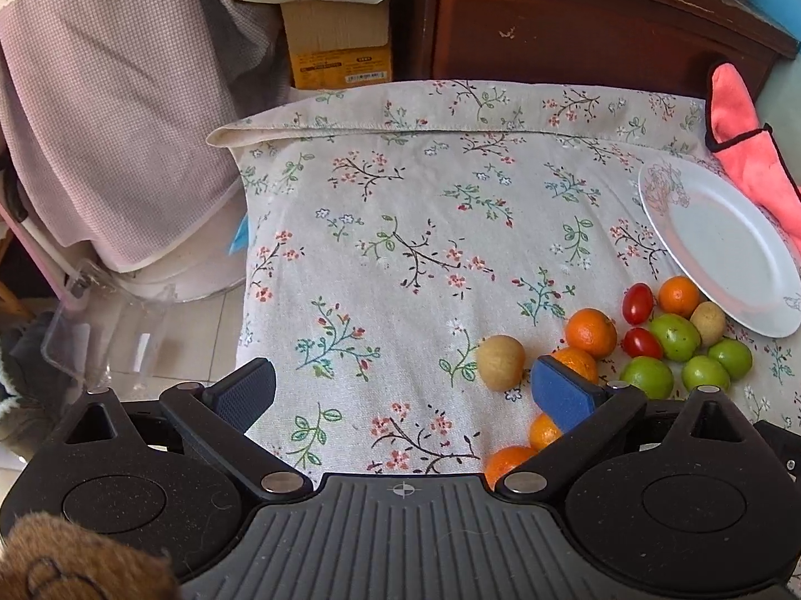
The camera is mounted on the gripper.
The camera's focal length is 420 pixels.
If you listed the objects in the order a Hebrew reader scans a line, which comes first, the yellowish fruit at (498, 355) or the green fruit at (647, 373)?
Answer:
The green fruit
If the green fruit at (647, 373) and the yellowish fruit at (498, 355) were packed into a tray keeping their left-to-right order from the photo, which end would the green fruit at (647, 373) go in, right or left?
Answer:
Right
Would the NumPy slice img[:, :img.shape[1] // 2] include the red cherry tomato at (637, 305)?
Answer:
No
